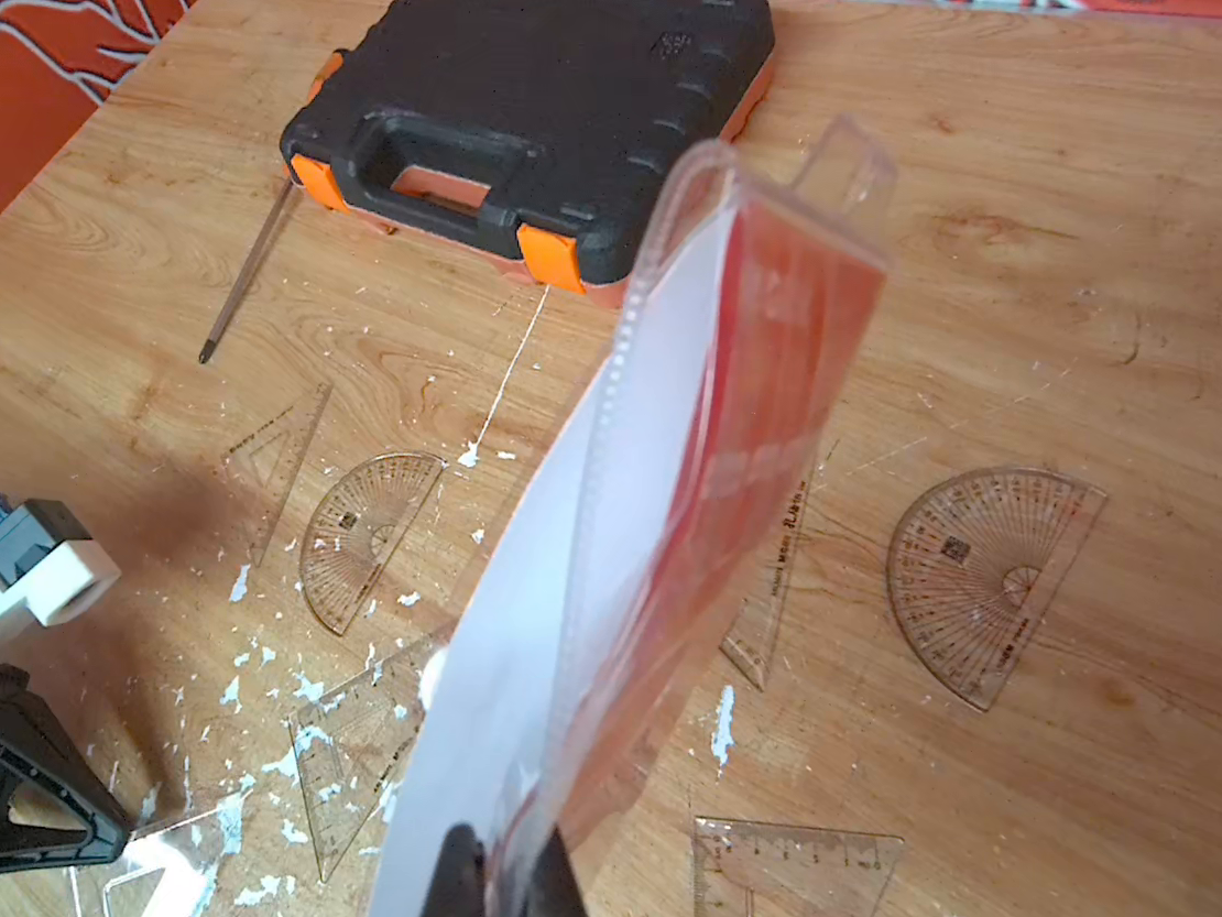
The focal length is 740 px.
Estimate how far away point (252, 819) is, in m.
0.337
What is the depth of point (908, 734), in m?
0.276
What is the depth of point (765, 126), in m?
0.442
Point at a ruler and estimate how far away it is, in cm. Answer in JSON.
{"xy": [992, 535], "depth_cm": 29.9}
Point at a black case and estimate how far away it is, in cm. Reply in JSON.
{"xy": [530, 82], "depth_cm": 43.5}
